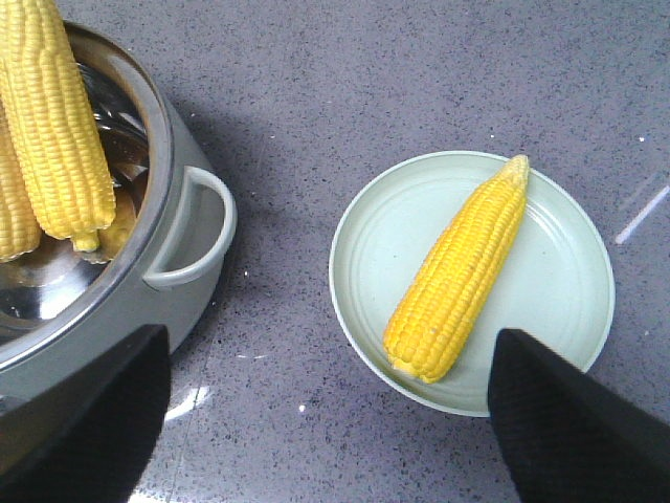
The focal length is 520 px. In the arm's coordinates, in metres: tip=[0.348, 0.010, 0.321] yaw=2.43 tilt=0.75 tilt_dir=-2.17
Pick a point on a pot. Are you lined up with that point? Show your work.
Pot: pixel (159, 282)
Where the gripper would land if lowered vertically: (363, 415)
Gap right in the image ≈ -0.106 m
Gap up in the image ≈ 0.062 m
Image right, in the arm's axes = (cos(yaw), sin(yaw)) = (cos(2.43), sin(2.43)) = (-0.757, 0.653)
Image up, in the arm's axes = (-sin(yaw), cos(yaw)) = (-0.653, -0.757)
Move = gap right * image right + gap up * image up = -0.106 * (-0.757, 0.653) + 0.062 * (-0.653, -0.757) = (0.040, -0.116) m
New position = tip + move = (0.348, 0.010) + (0.040, -0.116) = (0.388, -0.106) m
Length of the move = sqrt(0.040^2 + (-0.116)^2) = 0.123 m
Lined up (within 0.02 m)? 0.123 >= 0.02, so no
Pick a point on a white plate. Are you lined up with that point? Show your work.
White plate: pixel (552, 292)
Where the gripper would land if lowered vertically: (363, 415)
Gap right in the image ≈ 0.138 m
Gap up in the image ≈ 0.086 m
Image right, in the arm's axes = (cos(yaw), sin(yaw)) = (cos(2.43), sin(2.43)) = (-0.757, 0.653)
Image up, in the arm's axes = (-sin(yaw), cos(yaw)) = (-0.653, -0.757)
Move = gap right * image right + gap up * image up = 0.138 * (-0.757, 0.653) + 0.086 * (-0.653, -0.757) = (-0.161, 0.025) m
New position = tip + move = (0.348, 0.010) + (-0.161, 0.025) = (0.187, 0.035) m
Length of the move = sqrt((-0.161)^2 + 0.025^2) = 0.163 m
Lined up (within 0.02 m)? 0.163 >= 0.02, so no
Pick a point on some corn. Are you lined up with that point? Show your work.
Corn: pixel (431, 324)
Where the gripper would land if lowered vertically: (363, 415)
Gap right in the image ≈ 0.046 m
Gap up in the image ≈ 0.054 m
Image right, in the arm's axes = (cos(yaw), sin(yaw)) = (cos(2.43), sin(2.43)) = (-0.757, 0.653)
Image up, in the arm's axes = (-sin(yaw), cos(yaw)) = (-0.653, -0.757)
Move = gap right * image right + gap up * image up = 0.046 * (-0.757, 0.653) + 0.054 * (-0.653, -0.757) = (-0.070, -0.011) m
New position = tip + move = (0.348, 0.010) + (-0.070, -0.011) = (0.278, -0.001) m
Length of the move = sqrt((-0.070)^2 + (-0.011)^2) = 0.071 m
Lined up (within 0.02 m)? 0.071 >= 0.02, so no
